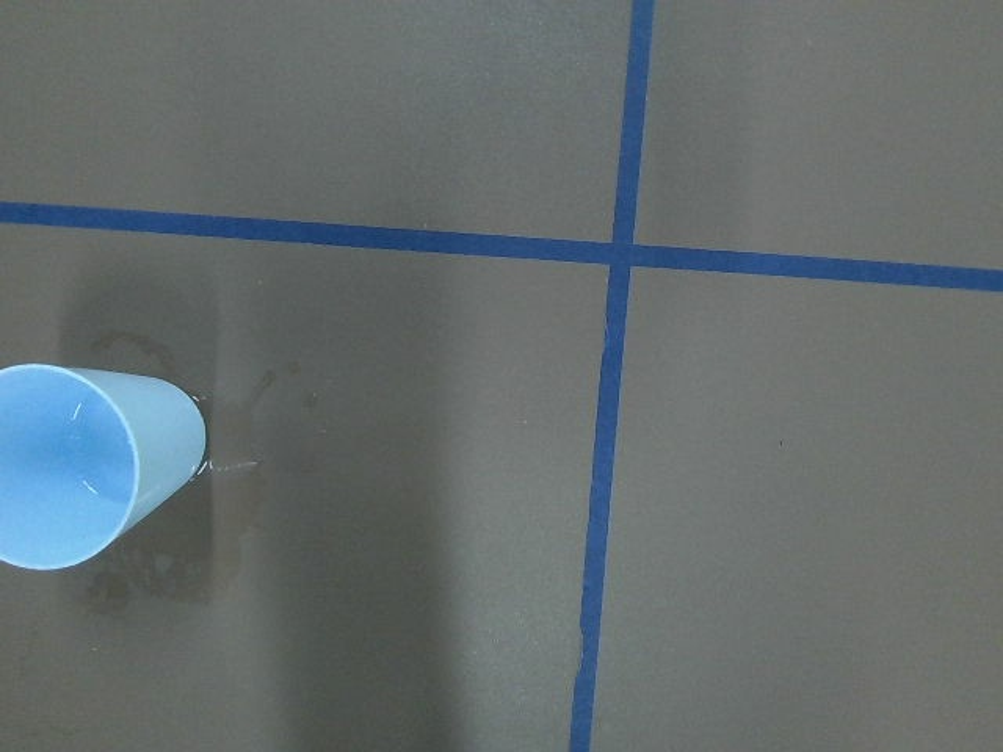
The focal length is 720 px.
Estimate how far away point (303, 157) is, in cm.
33.9
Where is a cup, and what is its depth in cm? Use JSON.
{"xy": [99, 445], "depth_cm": 34.4}
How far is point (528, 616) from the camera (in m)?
0.351
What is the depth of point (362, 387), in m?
0.346
